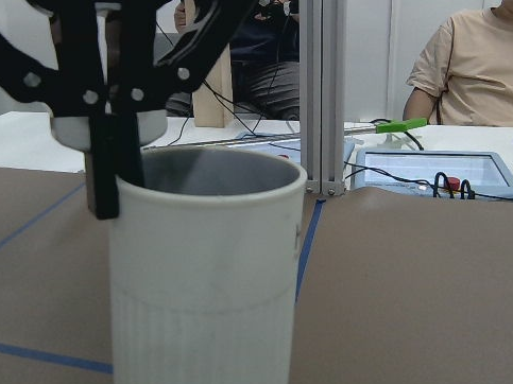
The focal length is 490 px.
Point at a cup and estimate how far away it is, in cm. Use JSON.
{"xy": [205, 237], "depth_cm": 17.8}
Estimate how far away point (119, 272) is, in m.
0.194
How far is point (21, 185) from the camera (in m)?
0.835
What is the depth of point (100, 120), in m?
0.188
